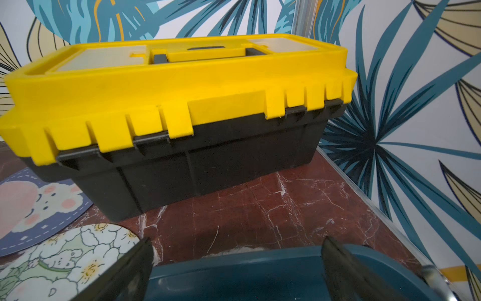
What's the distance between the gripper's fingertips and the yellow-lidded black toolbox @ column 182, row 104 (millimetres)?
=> Approximately 117 mm.
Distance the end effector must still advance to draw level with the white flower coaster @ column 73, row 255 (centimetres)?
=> It's 6.2 cm.
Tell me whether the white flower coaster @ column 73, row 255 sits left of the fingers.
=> Yes
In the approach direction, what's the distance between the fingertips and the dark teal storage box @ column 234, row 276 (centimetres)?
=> About 1.8 cm along the axis.
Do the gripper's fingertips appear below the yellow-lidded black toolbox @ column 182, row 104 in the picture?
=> Yes.
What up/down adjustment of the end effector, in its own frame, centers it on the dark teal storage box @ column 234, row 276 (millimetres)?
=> Move the gripper 63 mm down.
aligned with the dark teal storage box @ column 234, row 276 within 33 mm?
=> No
